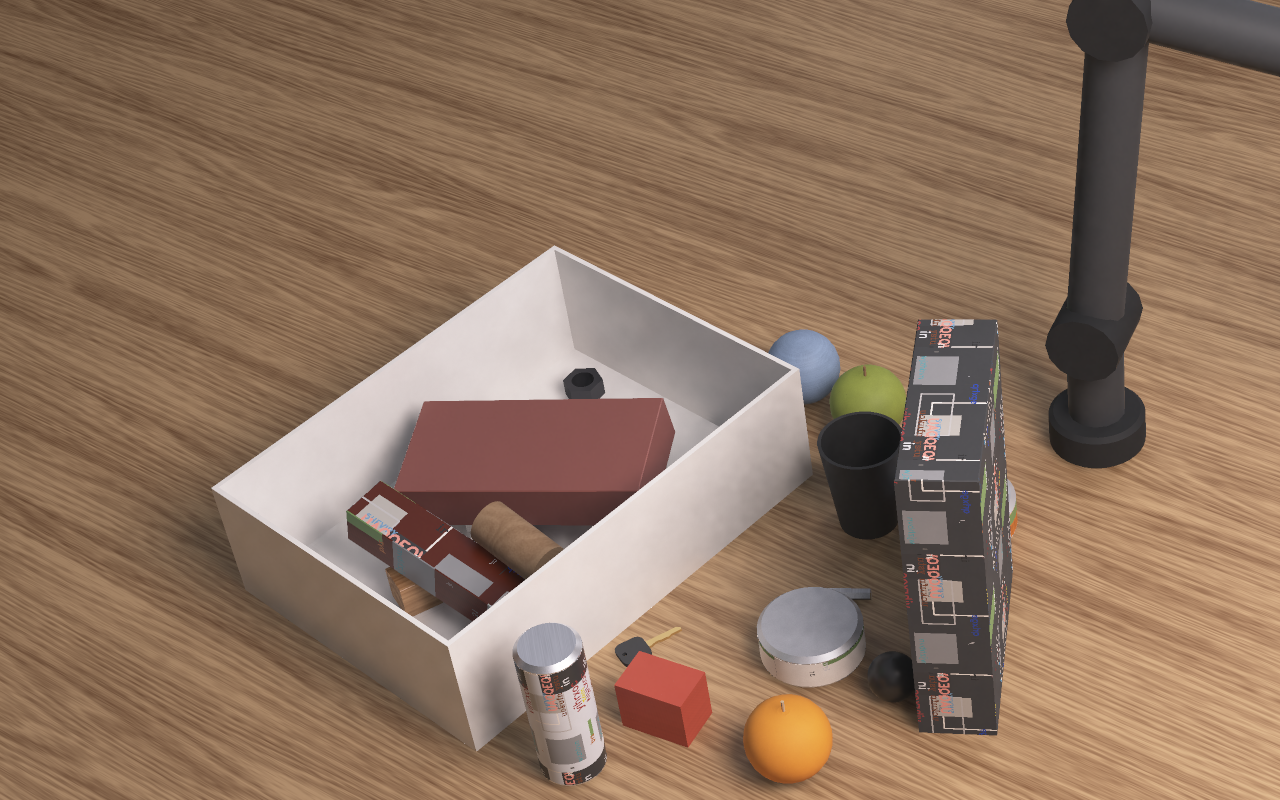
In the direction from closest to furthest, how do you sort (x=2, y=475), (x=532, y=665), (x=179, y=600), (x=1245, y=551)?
(x=532, y=665) → (x=1245, y=551) → (x=179, y=600) → (x=2, y=475)

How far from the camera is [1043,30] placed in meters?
2.656

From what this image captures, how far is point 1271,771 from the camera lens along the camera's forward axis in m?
1.864

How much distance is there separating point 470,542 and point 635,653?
0.165m

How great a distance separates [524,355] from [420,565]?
30.8cm

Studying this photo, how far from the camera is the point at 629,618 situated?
206.8cm

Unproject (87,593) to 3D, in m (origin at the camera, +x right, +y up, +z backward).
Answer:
(-0.482, -0.169, -2.195)

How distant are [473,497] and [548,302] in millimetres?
260

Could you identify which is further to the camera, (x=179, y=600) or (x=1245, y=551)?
(x=179, y=600)

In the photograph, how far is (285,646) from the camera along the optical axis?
83.08 inches

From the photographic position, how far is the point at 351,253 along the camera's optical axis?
2.525 meters

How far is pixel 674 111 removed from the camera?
2.637m

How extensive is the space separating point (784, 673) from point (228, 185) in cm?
96.6

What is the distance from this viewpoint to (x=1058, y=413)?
214.4 centimetres

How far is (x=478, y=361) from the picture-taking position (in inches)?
89.15

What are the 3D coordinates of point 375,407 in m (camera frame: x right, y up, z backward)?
(-0.230, -0.007, -2.191)

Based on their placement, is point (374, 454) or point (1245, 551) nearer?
point (1245, 551)
